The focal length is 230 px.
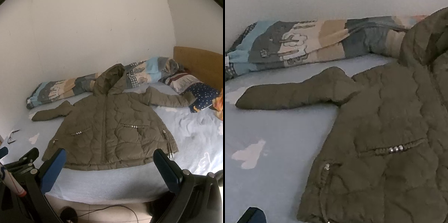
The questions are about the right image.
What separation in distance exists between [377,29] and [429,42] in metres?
0.238

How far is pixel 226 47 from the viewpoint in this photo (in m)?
1.076

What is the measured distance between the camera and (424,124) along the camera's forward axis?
45.9cm

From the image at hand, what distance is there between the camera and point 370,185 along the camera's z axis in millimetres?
359

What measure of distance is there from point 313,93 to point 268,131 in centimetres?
16.5

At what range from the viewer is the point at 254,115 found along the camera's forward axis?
68.9 cm

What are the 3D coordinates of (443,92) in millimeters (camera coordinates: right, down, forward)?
(283, -57, 572)

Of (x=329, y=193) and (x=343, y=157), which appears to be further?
(x=343, y=157)

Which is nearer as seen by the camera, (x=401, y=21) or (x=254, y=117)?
(x=254, y=117)

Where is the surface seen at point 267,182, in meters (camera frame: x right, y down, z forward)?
(-0.147, 0.142, 0.448)

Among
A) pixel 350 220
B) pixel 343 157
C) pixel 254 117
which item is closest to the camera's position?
pixel 350 220

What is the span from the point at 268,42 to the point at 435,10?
92.9 centimetres

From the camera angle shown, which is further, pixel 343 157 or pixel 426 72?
pixel 426 72

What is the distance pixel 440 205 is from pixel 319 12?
4.230ft

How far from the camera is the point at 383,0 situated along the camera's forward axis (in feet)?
3.962

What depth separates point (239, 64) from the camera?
38.35 inches

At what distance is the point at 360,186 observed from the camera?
0.359 metres

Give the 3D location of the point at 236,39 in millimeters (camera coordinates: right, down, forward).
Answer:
(-552, -408, 1147)

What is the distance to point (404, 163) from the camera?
379 mm

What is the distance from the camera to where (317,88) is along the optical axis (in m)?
0.664

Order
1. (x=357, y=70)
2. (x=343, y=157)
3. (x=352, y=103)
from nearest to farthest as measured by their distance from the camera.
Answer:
(x=343, y=157)
(x=352, y=103)
(x=357, y=70)

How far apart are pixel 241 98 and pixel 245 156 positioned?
28.2cm

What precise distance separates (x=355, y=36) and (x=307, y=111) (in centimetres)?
42.8
